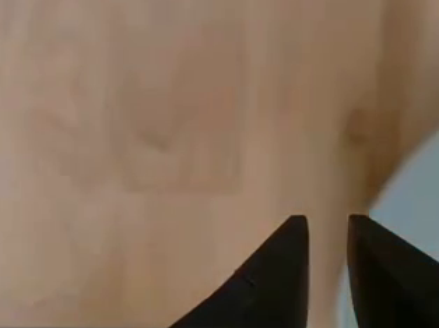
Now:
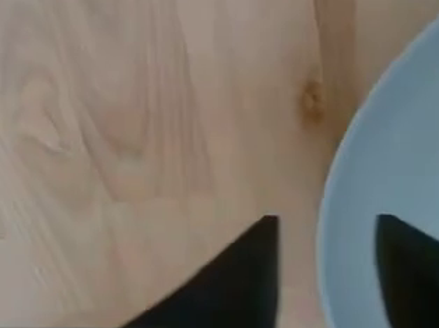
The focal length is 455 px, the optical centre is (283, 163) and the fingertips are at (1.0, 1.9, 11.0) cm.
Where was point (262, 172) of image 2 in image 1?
[291, 182]
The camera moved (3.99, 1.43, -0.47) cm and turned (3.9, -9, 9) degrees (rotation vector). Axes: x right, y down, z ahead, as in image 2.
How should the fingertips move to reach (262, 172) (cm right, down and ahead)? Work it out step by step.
Same point in image 1: (291, 182)
Lens distortion: small
Without the rotation = (291, 182) rotated by (-3.9, 9, -9) degrees = (369, 206)
Disparity in x = 369 - 262 = 107 px
Pixels from centre = 369 - 283 = 86 px
Depth = (focal length · move right - pixels from centre · move ahead) / disparity = (455 · 3.99 - 86 · (-0.47)) / 107 = (1815.45 - (-40.42)) / 107 = 1855.87 / 107 = 17.3 cm
Right of the camera = (x - centre x) · depth / focal length = (262 - 283) · 17.3 / 455 = -0.8 cm
Down from the camera = (y - centre y) · depth / focal length = (172 - 163) · 17.3 / 455 = 0.3 cm
Offset = (right, down, depth) - fingertips = (-0.8, 0.3, 17.3) - (1.0, 1.9, 11.0) = (-1.8, -1.6, 6.3) cm
Between the fingers? no
